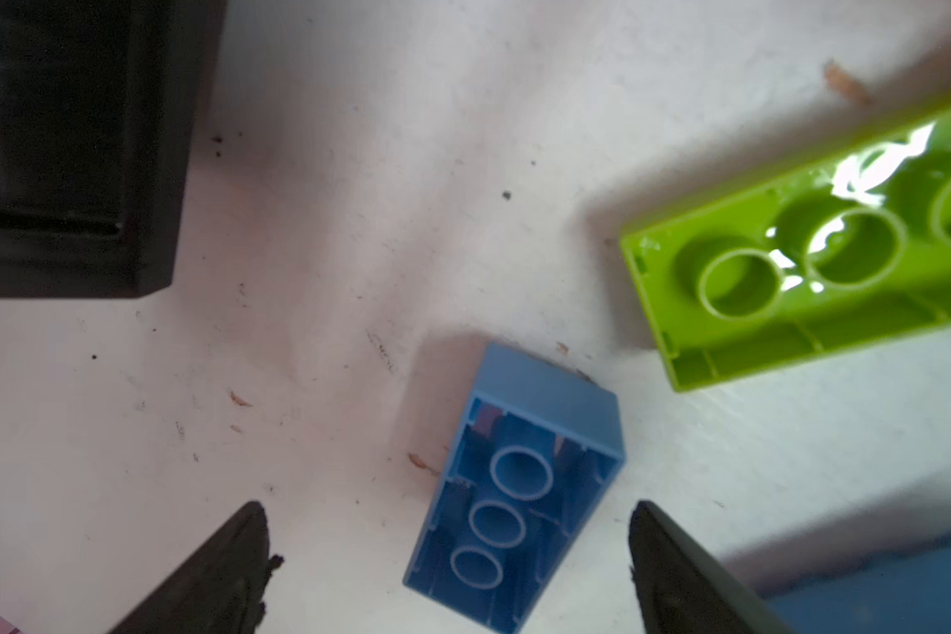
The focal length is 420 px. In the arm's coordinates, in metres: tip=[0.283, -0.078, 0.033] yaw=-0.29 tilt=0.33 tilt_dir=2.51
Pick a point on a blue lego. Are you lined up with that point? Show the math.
Blue lego: at (534, 462)
Where the gripper would land: (455, 507)
Gap right in the image ~ 0.017 m
Gap up in the image ~ 0.016 m
Image right, in the arm's axes = (cos(yaw), sin(yaw)) = (cos(-0.29), sin(-0.29)) = (0.958, -0.286)
Image up, in the arm's axes = (-sin(yaw), cos(yaw)) = (0.286, 0.958)
Move = gap right * image right + gap up * image up = 0.017 * (0.958, -0.286) + 0.016 * (0.286, 0.958) = (0.021, 0.010) m
New position = tip + move = (0.283, -0.078) + (0.021, 0.010) = (0.304, -0.068) m
Length of the move = sqrt(0.021**2 + 0.010**2) = 0.023 m
Lined up (within 0.02 m)? 0.023 >= 0.02, so no
